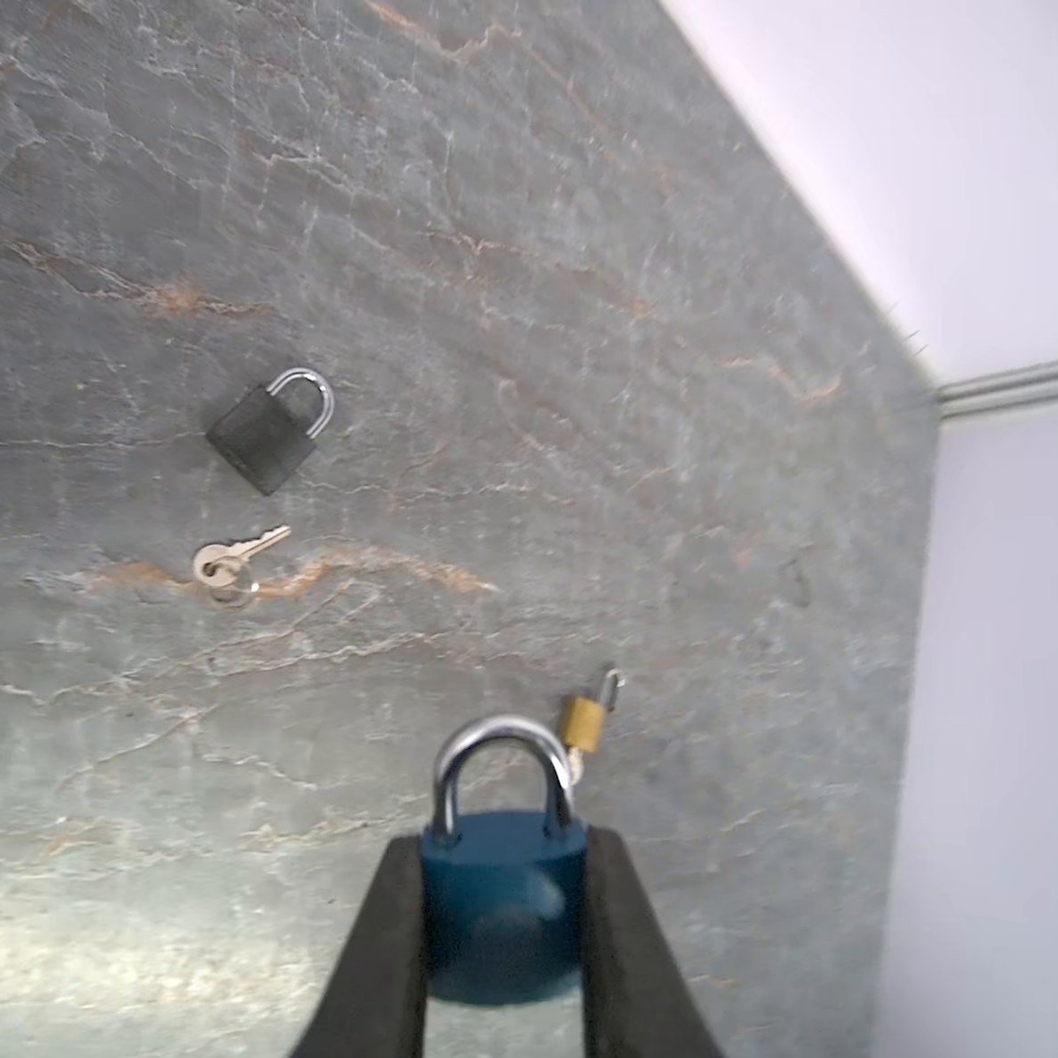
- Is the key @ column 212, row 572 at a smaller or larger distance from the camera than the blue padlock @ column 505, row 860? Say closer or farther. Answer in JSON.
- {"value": "farther"}
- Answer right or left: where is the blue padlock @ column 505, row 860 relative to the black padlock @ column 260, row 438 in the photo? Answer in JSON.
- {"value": "right"}
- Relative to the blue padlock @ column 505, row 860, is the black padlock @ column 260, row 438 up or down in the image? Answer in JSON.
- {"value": "up"}
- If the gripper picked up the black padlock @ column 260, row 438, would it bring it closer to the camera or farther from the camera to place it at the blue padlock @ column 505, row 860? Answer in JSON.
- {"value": "closer"}
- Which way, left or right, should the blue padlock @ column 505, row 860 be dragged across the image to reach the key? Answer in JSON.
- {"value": "left"}
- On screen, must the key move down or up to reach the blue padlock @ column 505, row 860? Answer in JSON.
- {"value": "down"}
